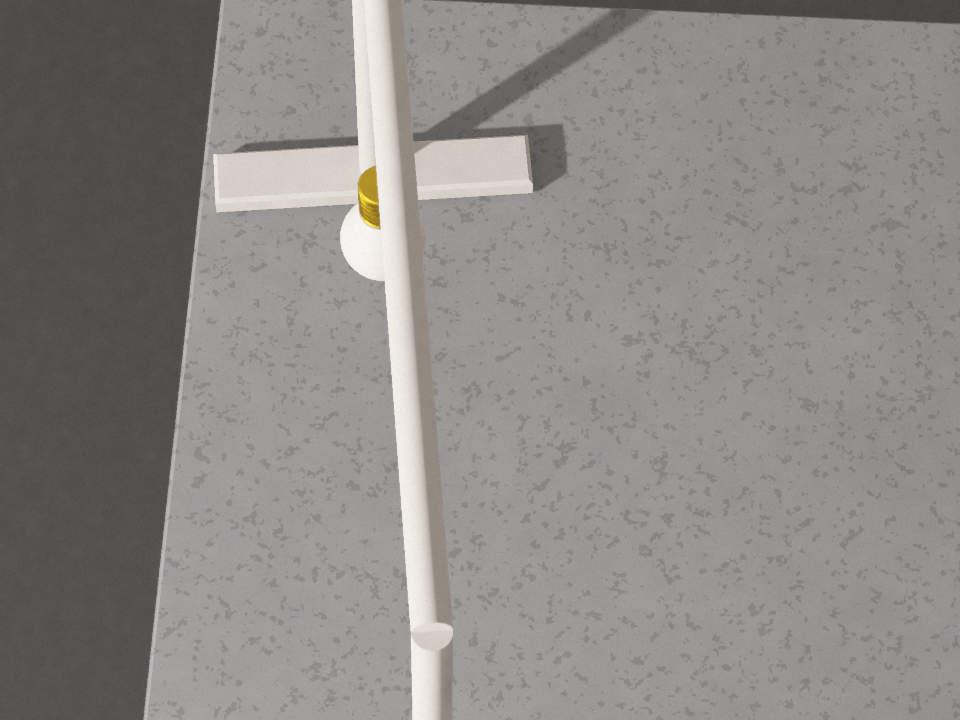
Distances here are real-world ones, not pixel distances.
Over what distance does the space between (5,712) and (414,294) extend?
1.46m

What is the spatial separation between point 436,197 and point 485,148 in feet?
0.12

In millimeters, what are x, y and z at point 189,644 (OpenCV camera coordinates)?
(-136, 133, 1395)

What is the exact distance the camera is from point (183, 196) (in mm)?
2615

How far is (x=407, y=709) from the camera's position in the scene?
1.38m

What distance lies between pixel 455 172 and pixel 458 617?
23.9cm

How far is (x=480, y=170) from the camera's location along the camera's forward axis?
1.51m

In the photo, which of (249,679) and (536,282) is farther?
(536,282)

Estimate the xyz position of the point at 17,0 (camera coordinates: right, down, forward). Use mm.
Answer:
(-420, -326, 2713)

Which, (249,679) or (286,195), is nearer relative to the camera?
(249,679)

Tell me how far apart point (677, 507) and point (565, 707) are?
11.7 centimetres

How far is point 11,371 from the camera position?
8.299 ft

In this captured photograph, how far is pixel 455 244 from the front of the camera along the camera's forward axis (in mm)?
1501

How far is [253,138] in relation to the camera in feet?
5.02

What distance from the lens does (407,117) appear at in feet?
3.38

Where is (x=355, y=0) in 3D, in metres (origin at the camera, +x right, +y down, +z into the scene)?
(-0.057, -0.165, 1.374)

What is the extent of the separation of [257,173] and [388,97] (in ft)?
1.58

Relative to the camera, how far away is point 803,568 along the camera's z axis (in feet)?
4.65

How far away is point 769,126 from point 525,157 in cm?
13.0

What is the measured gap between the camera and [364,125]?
1.46 metres
